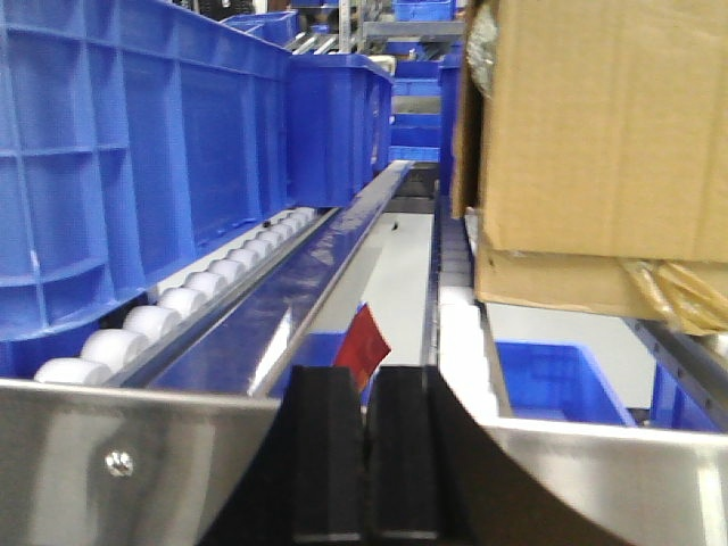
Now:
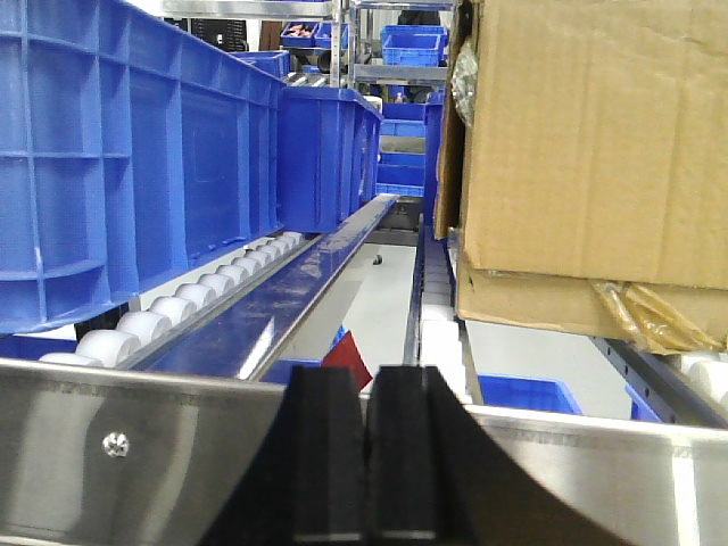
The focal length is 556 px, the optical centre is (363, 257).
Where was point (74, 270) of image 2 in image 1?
[75, 271]
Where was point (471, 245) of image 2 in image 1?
[491, 225]
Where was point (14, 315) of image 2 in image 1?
[13, 322]
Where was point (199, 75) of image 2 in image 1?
[199, 52]
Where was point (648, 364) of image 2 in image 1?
[682, 344]
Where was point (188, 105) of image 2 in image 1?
[188, 85]
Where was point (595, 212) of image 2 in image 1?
[626, 187]
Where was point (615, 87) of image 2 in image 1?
[648, 48]
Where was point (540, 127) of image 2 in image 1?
[565, 97]
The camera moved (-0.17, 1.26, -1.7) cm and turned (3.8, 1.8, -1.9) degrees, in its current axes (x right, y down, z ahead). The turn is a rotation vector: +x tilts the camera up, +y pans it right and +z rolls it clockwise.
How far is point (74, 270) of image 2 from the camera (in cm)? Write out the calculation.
Same point in image 1: (75, 271)
Lens distortion: small
Without the rotation = (75, 271) rotated by (-3.8, -1.8, 1.9) degrees = (51, 298)
Disparity in y = 298 - 270 = 28 px
Pixels from centre = 298 - 257 = 41 px
Depth = (focal length * move down - pixels from centre * move ahead) / disparity = (556 * 1.26 - 41 * (-1.7)) / 28 = (700.56 - (-69.7)) / 28 = 770.26 / 28 = 27.5 cm
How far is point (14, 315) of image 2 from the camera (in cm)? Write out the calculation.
Same point in image 1: (13, 322)
Lens distortion: small
Without the rotation = (13, 322) rotated by (-3.8, -1.8, 1.9) degrees = (-18, 349)
Disparity in y = 349 - 315 = 34 px
Pixels from centre = 349 - 257 = 92 px
Depth = (focal length * move down - pixels from centre * move ahead) / disparity = (556 * 1.26 - 92 * (-1.7)) / 34 = (700.56 - (-156.4)) / 34 = 856.96 / 34 = 25.2 cm
